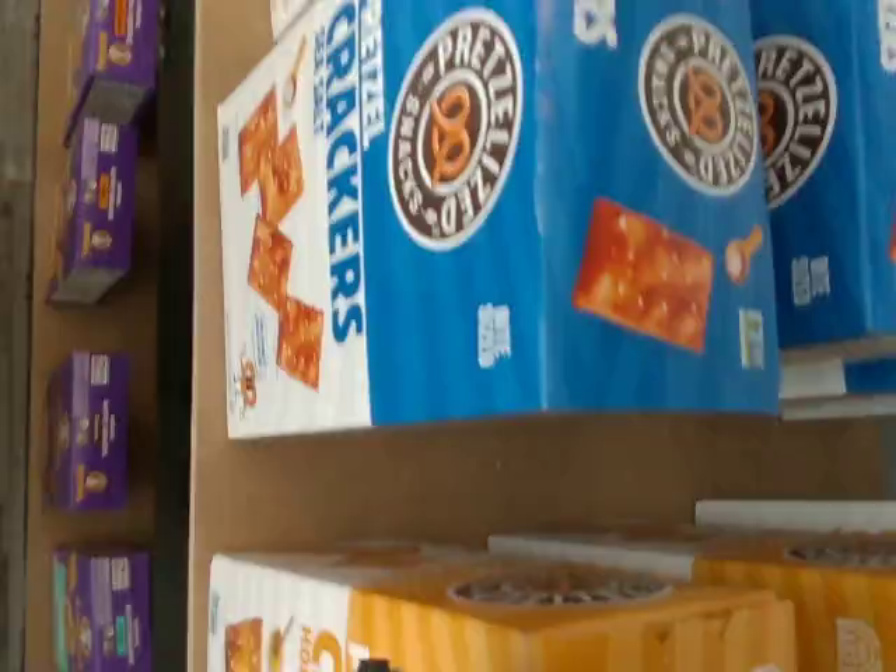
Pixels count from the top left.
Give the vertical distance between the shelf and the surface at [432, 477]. 0.0 centimetres
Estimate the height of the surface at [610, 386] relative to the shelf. 21.4 centimetres
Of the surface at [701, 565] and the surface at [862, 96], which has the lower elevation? the surface at [701, 565]
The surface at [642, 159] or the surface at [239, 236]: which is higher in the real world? the surface at [642, 159]
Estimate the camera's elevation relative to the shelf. 34.4 centimetres
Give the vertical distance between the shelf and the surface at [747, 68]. 21.5 centimetres
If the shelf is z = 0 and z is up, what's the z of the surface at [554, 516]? 0.0 centimetres
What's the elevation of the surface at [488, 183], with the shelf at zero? 19.2 centimetres
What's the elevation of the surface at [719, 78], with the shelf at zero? 21.6 centimetres
